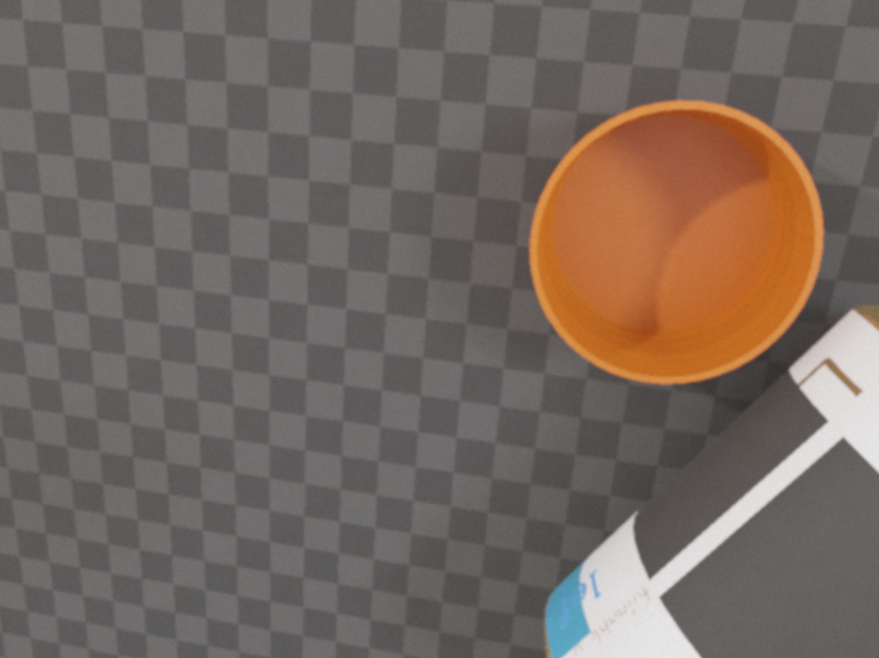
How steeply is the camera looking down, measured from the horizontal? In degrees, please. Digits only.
71
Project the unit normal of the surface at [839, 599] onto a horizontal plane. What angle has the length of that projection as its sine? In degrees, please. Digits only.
23
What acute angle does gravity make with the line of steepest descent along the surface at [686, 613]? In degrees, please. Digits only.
42
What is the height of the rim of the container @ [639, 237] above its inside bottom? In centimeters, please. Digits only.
3.1
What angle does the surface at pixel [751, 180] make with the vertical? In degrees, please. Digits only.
90
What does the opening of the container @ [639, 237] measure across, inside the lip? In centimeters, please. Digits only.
5.6
